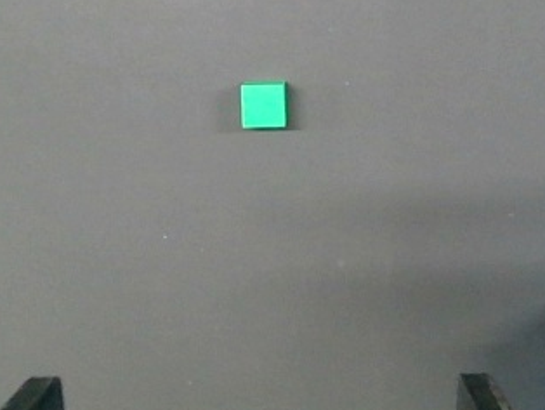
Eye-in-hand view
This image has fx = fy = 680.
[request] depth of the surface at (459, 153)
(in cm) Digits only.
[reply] 57.9
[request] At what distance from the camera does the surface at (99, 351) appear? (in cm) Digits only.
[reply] 64.8
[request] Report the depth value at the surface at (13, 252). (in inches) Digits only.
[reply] 24.7
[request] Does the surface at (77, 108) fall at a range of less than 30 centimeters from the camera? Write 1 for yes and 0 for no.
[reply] 0
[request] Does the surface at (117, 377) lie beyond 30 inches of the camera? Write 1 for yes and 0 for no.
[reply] 0
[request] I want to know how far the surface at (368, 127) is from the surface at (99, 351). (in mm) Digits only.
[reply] 326
